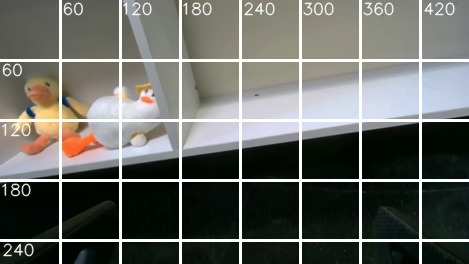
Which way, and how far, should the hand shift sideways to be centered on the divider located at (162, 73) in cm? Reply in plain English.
8.9 cm to the left, approximately.

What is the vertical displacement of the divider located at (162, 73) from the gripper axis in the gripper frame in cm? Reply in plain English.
Should be 0.5 cm up.

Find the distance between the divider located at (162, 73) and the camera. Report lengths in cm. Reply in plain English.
The depth is 28.5 cm.

